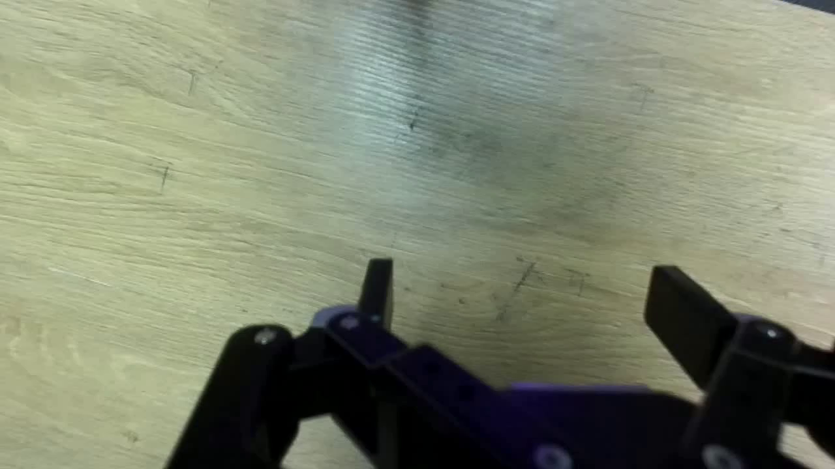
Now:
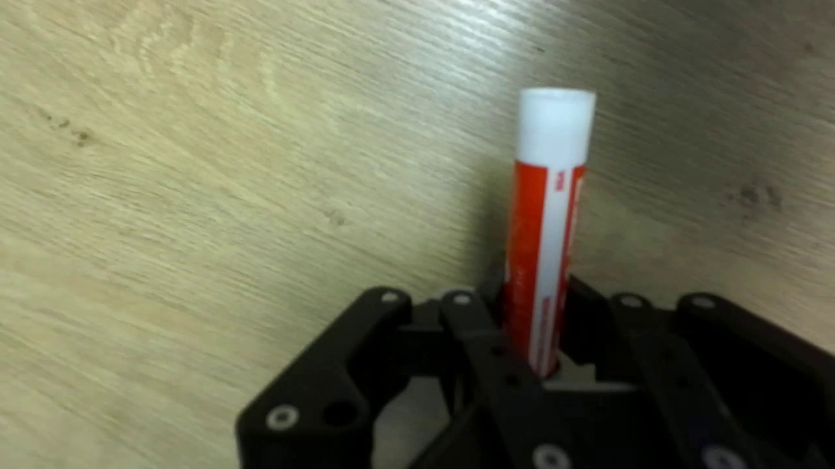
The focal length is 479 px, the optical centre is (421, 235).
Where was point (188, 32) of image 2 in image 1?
[18, 335]
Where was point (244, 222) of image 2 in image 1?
[73, 451]
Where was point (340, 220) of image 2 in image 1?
[138, 440]
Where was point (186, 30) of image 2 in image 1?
[17, 334]
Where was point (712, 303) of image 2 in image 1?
on the gripper
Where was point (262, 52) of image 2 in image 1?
[69, 341]
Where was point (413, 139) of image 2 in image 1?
[176, 381]
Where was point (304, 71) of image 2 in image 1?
[98, 348]
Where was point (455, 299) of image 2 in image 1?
on the gripper
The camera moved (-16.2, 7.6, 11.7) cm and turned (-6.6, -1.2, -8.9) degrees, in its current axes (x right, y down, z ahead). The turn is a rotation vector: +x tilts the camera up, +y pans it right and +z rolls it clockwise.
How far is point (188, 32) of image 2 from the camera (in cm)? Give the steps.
Match in image 1: (18, 335)
Lens distortion: small
With the camera's turn undone = (18, 335) rotated by (6.6, 1.2, 8.9) degrees = (33, 217)
Disparity in y = 217 - 32 = 185 px
Pixels from centre = 217 - 235 = -18 px
Depth = (focal length * move down - pixels from centre * move ahead) / disparity = (479 * 7.6 - (-18) * 11.7) / 185 = (3640.4 - (-210.6)) / 185 = 3851 / 185 = 20.8 cm
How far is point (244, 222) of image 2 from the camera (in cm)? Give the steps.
Match in image 1: (73, 451)
Lens distortion: small
With the camera's turn undone = (73, 451) rotated by (6.6, 1.2, 8.9) degrees = (77, 333)
Disparity in x = 77 - 244 = -167 px
Pixels from centre = 77 - 421 = -344 px
Depth = (focal length * move right - pixels from centre * move ahead) / disparity = (479 * (-16.2) - (-344) * 11.7) / (-167) = (-7759.8 - (-4024.8)) / (-167) = -3735 / (-167) = 22.4 cm
